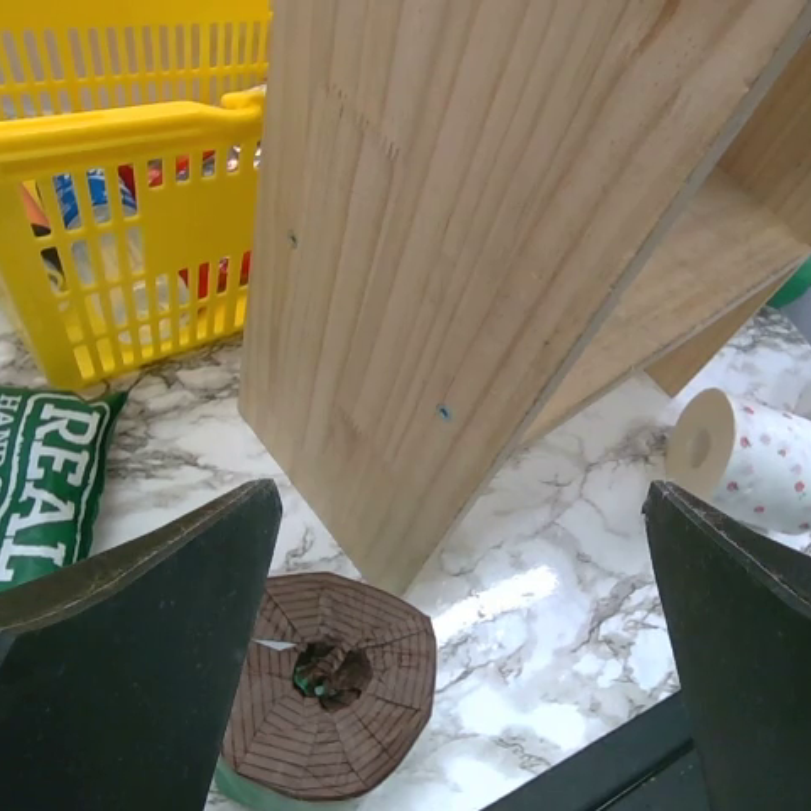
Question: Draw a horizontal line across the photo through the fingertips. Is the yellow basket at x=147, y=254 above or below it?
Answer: above

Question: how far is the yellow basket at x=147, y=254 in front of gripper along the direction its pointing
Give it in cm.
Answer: 25.3 cm

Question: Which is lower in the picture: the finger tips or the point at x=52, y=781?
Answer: the point at x=52, y=781

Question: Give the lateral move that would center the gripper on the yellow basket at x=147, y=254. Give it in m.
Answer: left by 0.202 m

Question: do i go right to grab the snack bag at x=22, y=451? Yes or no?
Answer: no

